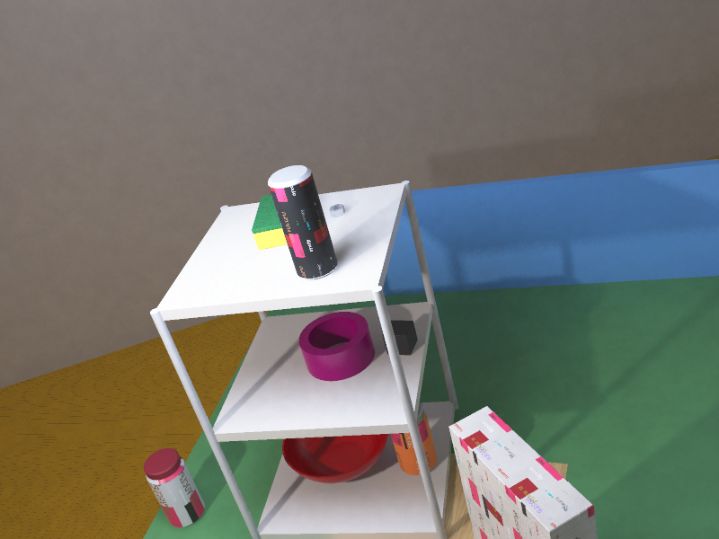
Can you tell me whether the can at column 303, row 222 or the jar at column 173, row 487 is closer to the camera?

can

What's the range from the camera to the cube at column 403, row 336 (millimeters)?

1089

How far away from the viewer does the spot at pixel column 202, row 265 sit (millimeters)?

1029

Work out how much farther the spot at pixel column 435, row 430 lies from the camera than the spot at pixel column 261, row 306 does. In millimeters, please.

348

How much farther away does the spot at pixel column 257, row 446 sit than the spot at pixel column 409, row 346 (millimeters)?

259

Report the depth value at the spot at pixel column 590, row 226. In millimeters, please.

1476

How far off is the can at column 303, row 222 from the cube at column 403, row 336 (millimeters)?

288

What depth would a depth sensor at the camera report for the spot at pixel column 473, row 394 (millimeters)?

1344

